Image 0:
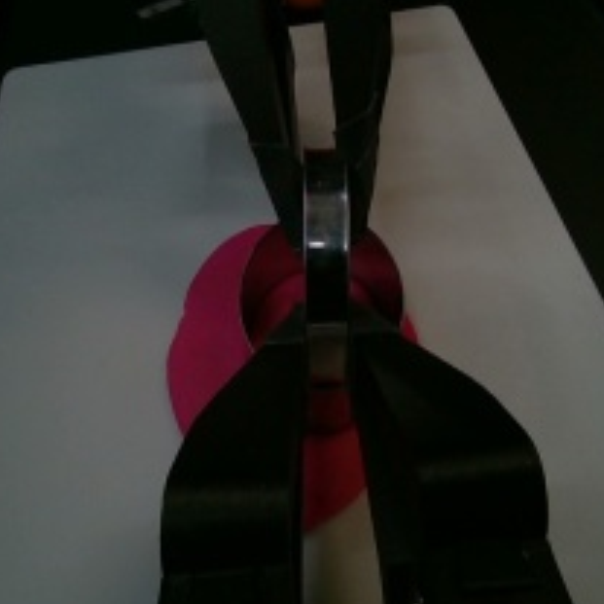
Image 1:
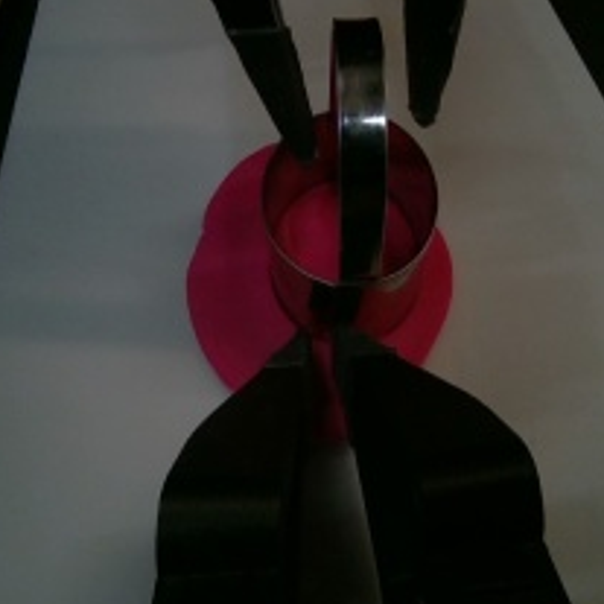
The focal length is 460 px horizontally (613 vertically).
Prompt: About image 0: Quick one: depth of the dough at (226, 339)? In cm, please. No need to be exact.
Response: 14 centimeters

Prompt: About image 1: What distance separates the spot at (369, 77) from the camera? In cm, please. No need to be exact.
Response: 11 centimeters

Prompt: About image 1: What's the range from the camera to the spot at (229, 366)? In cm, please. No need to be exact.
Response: 14 centimeters

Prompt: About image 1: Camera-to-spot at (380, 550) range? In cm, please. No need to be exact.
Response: 11 centimeters

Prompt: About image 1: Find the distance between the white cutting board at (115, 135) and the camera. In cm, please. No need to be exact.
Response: 19 centimeters

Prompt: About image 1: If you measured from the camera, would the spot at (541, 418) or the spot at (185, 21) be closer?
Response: The spot at (541, 418)

